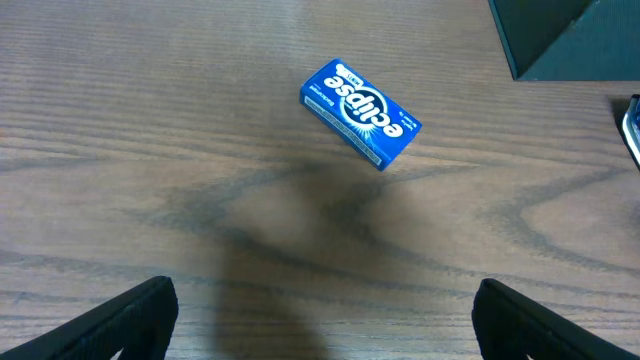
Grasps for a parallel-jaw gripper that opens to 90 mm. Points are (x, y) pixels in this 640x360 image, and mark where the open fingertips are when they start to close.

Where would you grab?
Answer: [[314, 154], [392, 87]]

